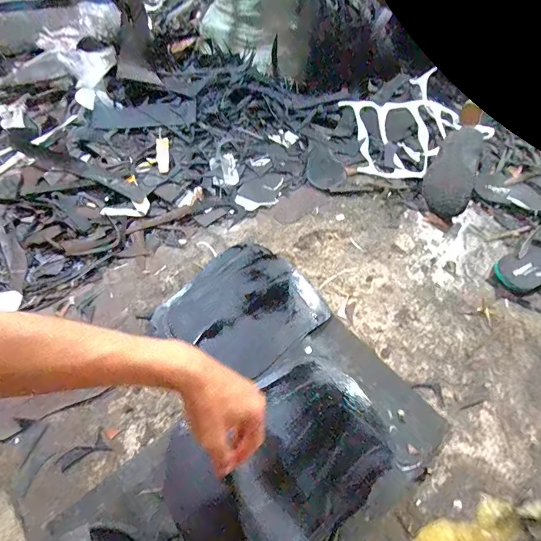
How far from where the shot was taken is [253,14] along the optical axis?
93.9cm

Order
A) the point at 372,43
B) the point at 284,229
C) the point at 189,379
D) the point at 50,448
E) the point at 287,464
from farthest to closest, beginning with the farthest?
the point at 372,43
the point at 284,229
the point at 50,448
the point at 287,464
the point at 189,379

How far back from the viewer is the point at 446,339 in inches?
26.57

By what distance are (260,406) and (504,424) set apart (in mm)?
471

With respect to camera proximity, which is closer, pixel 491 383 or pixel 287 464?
pixel 287 464

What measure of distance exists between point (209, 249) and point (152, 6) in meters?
0.948

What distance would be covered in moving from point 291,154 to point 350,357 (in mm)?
530

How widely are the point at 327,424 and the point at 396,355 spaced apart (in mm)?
236

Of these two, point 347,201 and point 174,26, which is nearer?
point 347,201

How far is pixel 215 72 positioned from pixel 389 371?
87.3cm

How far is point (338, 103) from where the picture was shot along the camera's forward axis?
0.985 meters

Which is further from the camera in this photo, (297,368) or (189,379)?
(297,368)

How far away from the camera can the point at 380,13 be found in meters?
0.929

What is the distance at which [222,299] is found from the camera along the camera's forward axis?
0.644 m

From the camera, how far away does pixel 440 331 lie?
0.682 meters

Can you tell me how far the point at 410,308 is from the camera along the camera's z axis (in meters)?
0.705

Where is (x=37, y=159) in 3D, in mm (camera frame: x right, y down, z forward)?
(-536, -256, 837)

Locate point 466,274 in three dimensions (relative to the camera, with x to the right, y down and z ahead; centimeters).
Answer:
(40.7, 0.9, 75.4)

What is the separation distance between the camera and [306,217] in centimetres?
79.0

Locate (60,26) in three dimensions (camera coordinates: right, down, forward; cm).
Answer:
(-62.5, -72.4, 108.1)

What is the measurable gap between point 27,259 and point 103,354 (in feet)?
1.780

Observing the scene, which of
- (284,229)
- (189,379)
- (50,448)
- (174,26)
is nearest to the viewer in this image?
(189,379)

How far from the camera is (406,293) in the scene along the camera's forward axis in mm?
722
